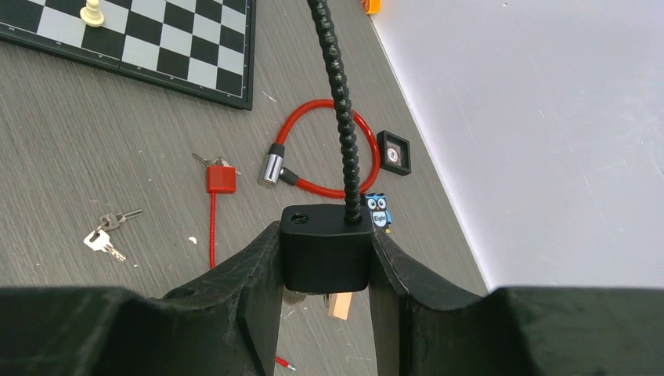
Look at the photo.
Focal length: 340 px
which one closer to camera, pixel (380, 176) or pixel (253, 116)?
Pixel (253, 116)
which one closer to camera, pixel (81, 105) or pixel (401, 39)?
Pixel (81, 105)
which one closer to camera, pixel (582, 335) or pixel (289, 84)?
Pixel (582, 335)
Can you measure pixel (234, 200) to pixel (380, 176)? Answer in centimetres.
About 27.8 centimetres
